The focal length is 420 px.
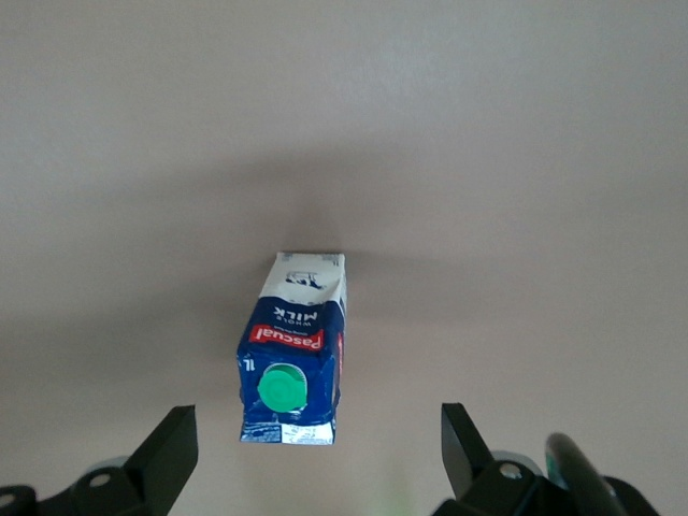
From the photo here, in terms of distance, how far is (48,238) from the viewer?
0.459 meters

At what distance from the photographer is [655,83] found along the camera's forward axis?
40.5cm

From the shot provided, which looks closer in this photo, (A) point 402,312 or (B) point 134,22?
(B) point 134,22

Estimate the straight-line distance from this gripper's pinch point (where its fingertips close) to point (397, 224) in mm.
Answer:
312

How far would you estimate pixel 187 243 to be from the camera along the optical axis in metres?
0.460

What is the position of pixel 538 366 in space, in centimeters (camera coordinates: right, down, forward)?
(23.7, 13.2, 51.2)

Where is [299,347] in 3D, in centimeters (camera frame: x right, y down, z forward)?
(-3.4, 6.4, 30.1)

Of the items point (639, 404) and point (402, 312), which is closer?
point (402, 312)

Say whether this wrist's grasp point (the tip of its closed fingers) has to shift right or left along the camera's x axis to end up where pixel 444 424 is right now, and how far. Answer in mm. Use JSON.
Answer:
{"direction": "right", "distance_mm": 48}

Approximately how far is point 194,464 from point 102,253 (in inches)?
15.43

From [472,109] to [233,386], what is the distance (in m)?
0.424

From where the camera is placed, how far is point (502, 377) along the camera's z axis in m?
0.518

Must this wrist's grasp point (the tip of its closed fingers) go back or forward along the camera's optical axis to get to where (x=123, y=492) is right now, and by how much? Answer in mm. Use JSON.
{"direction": "back", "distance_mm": 65}

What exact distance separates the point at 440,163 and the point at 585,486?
0.365 metres

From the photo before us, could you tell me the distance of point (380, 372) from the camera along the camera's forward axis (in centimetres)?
51.6

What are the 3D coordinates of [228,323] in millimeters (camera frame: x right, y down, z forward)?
(-140, 75, 493)

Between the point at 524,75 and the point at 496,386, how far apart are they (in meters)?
0.360

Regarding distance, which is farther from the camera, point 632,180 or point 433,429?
point 433,429

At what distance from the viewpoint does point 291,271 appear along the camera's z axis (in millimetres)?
406

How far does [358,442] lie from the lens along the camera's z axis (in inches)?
21.74

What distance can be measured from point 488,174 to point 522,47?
0.401 ft

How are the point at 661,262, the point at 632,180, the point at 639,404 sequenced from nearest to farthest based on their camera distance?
the point at 632,180, the point at 661,262, the point at 639,404

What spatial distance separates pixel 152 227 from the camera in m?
0.454

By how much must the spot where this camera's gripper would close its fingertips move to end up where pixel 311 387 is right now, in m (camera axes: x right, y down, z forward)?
(-0.013, 0.028, 0.121)

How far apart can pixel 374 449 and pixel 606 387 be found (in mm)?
309

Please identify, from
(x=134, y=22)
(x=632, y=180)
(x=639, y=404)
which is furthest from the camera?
(x=639, y=404)

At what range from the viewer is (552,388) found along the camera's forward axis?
52.4cm
